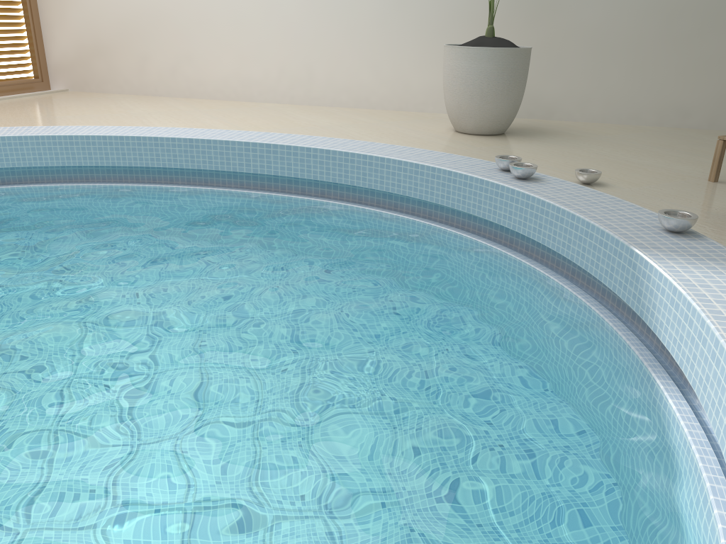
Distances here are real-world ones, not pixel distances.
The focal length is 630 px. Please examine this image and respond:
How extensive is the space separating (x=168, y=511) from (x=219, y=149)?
296cm

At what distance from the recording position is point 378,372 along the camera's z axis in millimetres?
2049

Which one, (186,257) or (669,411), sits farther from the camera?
(186,257)

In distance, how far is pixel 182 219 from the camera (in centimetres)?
354

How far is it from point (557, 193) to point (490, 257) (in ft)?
1.43

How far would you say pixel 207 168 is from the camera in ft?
13.5

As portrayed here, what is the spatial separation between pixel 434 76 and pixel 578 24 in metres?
1.30

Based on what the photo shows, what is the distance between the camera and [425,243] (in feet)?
10.7

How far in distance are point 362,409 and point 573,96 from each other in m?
4.60

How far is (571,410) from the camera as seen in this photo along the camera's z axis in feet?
6.15

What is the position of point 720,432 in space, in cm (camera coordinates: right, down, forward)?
(87, 39, 152)

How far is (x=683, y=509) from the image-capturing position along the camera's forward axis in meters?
1.50

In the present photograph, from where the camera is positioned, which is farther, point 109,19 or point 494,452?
point 109,19

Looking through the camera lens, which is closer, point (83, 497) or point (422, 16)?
point (83, 497)

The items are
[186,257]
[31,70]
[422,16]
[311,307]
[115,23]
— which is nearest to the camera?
[311,307]

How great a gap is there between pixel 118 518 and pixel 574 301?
1.91 m

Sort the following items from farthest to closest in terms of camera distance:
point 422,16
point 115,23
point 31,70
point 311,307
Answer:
point 31,70 > point 115,23 > point 422,16 > point 311,307

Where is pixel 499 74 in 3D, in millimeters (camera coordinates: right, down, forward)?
(989, -1430, 4554)

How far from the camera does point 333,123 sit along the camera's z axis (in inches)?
206

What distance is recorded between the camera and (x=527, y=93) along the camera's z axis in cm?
567

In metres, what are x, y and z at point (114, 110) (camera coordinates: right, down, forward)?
(-2.22, -1.44, 5.63)

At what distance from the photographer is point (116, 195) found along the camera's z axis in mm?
3979

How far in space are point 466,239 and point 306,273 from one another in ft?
3.15
